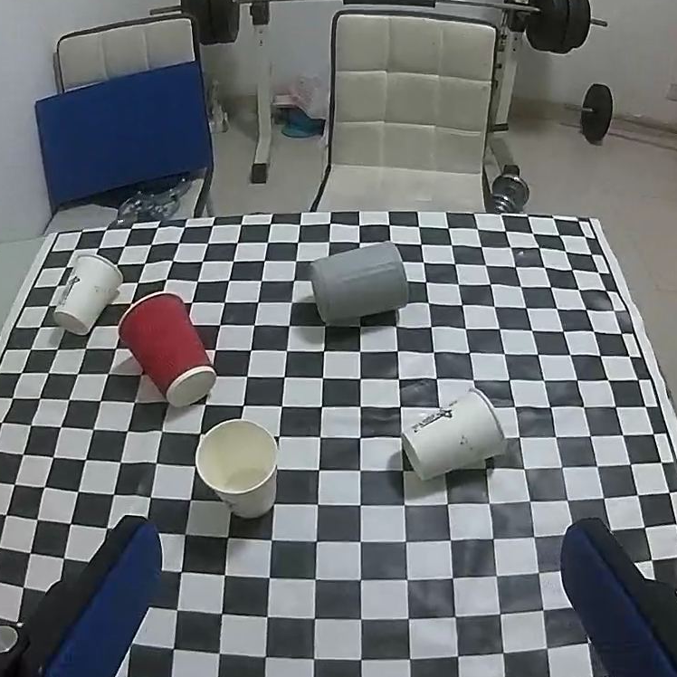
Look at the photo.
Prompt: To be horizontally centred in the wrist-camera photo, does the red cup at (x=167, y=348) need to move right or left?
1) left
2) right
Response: 2

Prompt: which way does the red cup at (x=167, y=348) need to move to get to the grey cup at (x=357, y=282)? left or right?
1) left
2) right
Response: 2

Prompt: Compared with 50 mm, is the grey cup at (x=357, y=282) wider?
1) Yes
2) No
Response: 1

